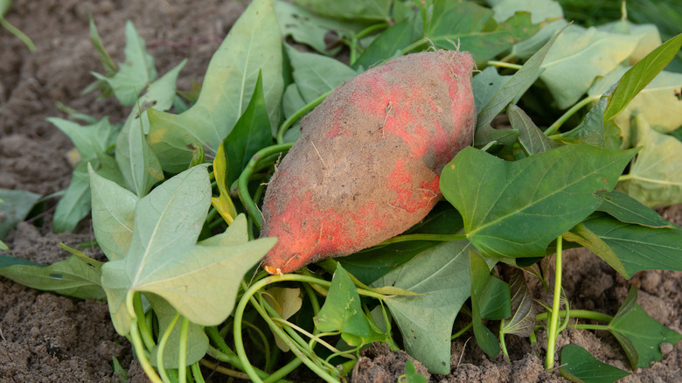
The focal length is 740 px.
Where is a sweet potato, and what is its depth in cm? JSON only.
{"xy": [369, 159], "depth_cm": 41.0}
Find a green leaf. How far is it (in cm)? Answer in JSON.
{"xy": [528, 194], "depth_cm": 39.9}
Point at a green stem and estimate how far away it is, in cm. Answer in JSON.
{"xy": [555, 309], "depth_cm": 41.6}
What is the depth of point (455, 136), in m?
0.43
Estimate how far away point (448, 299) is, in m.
0.42
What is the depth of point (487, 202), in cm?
40.6
